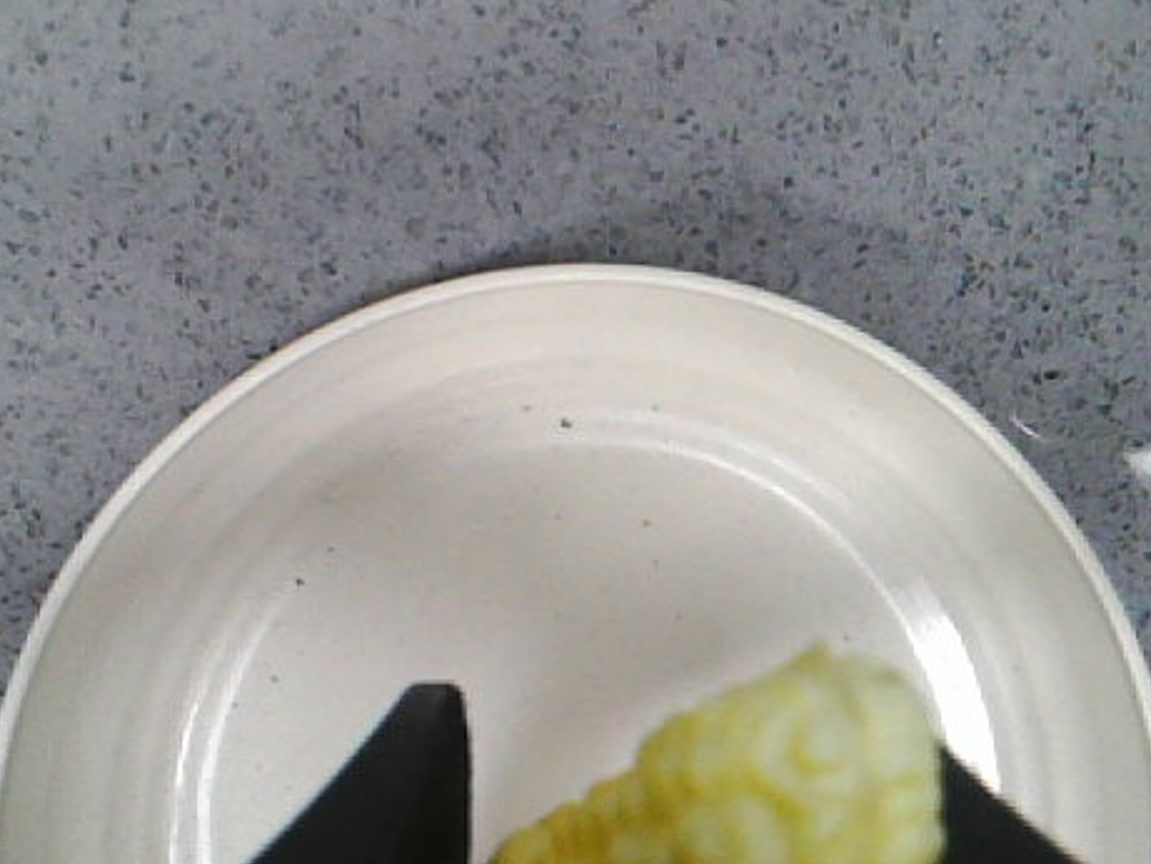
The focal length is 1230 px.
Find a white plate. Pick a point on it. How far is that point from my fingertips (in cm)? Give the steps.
Where the fingertips would meet: at (636, 756), depth ≈ 12.0 cm
White plate: at (582, 493), depth ≈ 21.8 cm
Ahead = object depth - fingertip depth = 21.8 - 12.0 = 9.8 cm
Right of the fingertips ≈ -0.9 cm
Down from the fingertips ≈ -2.2 cm
Total distance = √(ahead² + right² + down²) = √(9.8² + (-0.9)² + (-2.2)²) = 10.1 cm
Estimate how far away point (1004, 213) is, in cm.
23.5
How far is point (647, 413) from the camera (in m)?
0.218
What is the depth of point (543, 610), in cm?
21.7
